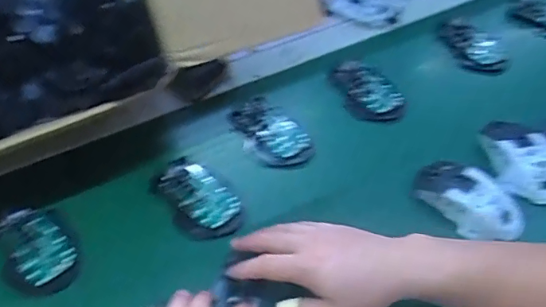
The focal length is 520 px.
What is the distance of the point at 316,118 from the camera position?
2.128 ft

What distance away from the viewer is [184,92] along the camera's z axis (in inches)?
26.76

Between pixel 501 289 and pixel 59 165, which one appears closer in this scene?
pixel 501 289

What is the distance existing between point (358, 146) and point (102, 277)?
1.068ft

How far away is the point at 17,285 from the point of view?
1.661 ft

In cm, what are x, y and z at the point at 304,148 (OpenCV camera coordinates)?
(3.8, -0.6, 62.2)

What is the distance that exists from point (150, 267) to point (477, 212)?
1.123 feet

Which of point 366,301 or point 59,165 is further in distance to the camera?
point 59,165

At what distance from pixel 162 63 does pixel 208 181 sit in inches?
5.60

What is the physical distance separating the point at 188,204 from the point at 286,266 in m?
0.153

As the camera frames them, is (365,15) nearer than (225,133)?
No

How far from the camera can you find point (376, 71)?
693 millimetres

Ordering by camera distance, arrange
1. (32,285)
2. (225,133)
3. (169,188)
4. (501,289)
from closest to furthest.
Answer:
(501,289), (32,285), (169,188), (225,133)

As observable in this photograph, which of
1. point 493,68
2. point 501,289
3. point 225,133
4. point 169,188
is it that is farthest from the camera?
point 493,68

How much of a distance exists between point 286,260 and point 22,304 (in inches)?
10.26

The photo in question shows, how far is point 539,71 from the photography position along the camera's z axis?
0.696m

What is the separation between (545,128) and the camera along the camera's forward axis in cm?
60.9

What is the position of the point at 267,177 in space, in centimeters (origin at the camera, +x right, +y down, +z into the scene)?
(-0.7, 2.8, 59.4)

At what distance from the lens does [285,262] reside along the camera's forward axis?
0.463 m

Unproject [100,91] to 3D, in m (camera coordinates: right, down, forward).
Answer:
(-0.173, -0.063, 0.519)

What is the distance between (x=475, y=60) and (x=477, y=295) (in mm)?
377

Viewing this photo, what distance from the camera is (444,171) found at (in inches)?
22.16

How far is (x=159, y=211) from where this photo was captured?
0.551 m
